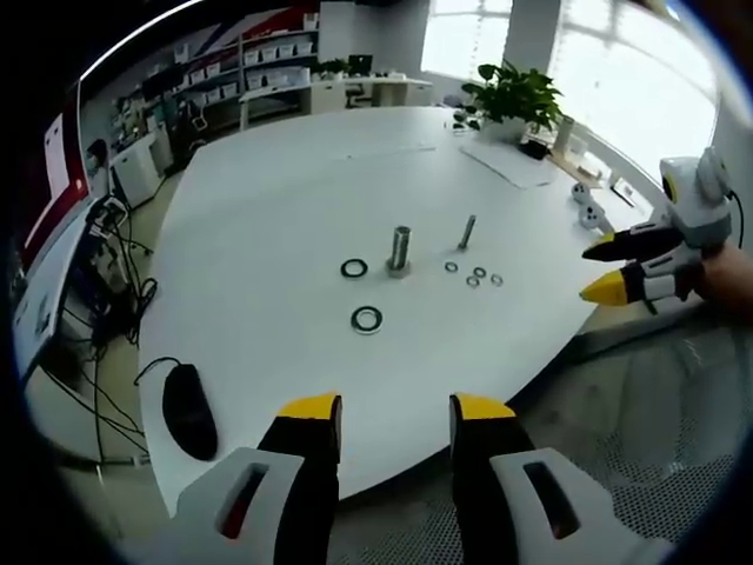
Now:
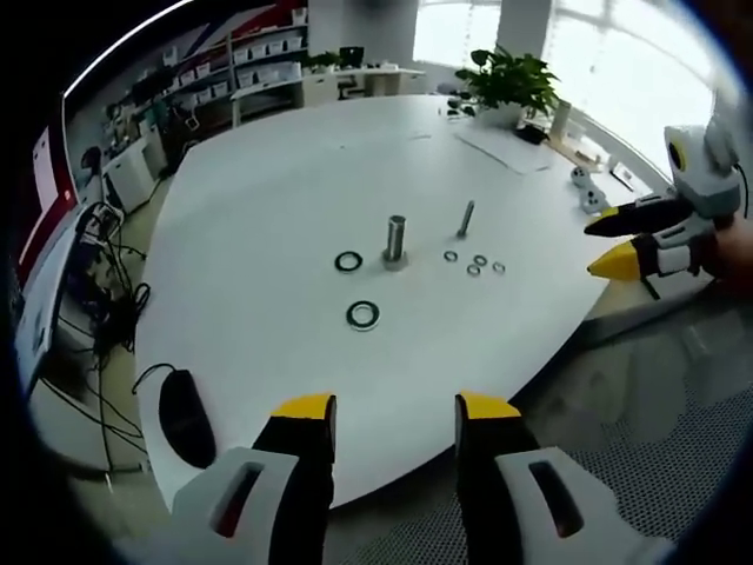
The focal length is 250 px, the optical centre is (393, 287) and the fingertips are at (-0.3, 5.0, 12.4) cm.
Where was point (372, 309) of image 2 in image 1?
[376, 314]
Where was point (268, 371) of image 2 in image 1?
[273, 369]
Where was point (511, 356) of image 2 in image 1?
[506, 364]
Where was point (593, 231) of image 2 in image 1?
[588, 255]
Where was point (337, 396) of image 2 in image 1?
[342, 396]
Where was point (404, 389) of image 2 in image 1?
[404, 390]
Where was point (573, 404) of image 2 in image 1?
[567, 417]
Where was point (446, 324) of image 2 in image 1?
[445, 331]
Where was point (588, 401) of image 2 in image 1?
[582, 415]
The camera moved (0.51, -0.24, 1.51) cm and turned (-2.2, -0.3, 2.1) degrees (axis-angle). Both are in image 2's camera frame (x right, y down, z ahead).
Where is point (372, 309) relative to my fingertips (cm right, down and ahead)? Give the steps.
Match in image 1: (376, 314)
Lens distortion: small
Without the rotation = (376, 314) rotated by (2.2, 0.3, -2.1) degrees = (378, 305)
Shift in x = 378 - 372 = 6 px, too small to triangulate
Depth by eye ≈ 27.3 cm
Right of the camera = (x - centre x) * depth / focal length = (372 - 393) * 27.3 / 250 = -2.3 cm
Down from the camera = (y - centre y) * depth / focal length = (309 - 287) * 27.3 / 250 = 2.4 cm
From the fingertips = (right, down, depth) - fingertips = (-2.3, 2.4, 27.3) - (-0.3, 5.0, 12.4) = (-2.0, -2.6, 14.9) cm
Would closing now pinch that exact spot? no
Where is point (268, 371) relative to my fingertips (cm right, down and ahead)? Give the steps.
Match in image 1: (273, 369)
Lens distortion: too large to triangulate
Depth by eye ≈ 22.3 cm
Right of the camera ≈ -12.8 cm
Down from the camera ≈ 8.6 cm
From the fingertips = (right, down, depth) - fingertips = (-12.8, 8.6, 22.3) - (-0.3, 5.0, 12.4) = (-12.5, 3.6, 9.9) cm
Would closing now pinch that exact spot? no
